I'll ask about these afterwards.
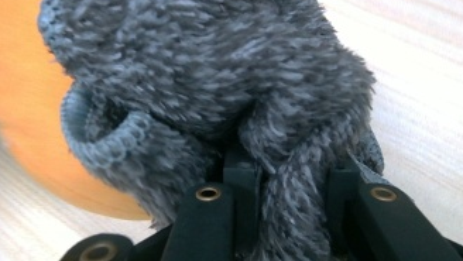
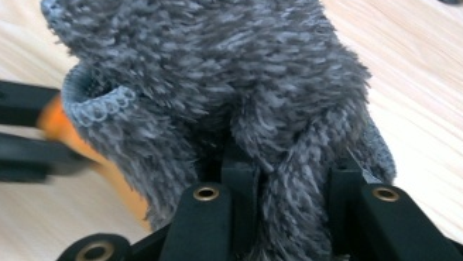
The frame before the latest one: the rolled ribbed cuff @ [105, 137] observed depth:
0.082m
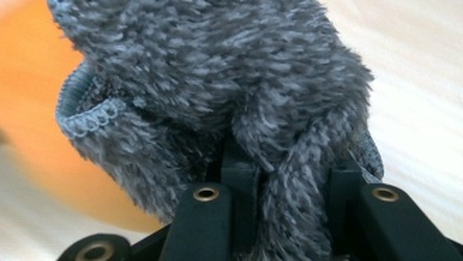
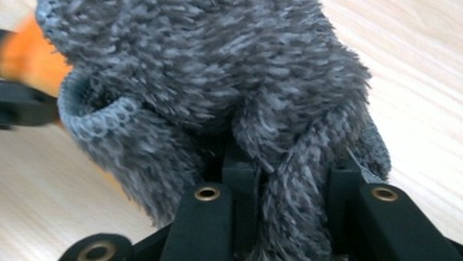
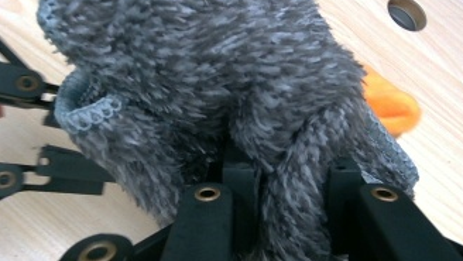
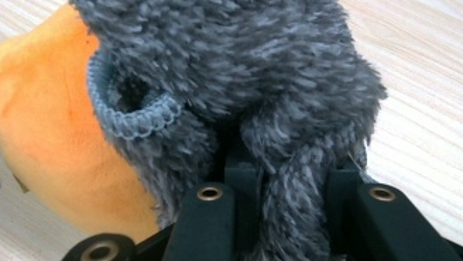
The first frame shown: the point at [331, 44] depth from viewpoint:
0.078m
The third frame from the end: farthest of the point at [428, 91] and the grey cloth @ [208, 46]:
The point at [428, 91]
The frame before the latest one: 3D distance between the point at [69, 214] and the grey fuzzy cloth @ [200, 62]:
0.183m
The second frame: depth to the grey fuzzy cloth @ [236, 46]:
0.073m
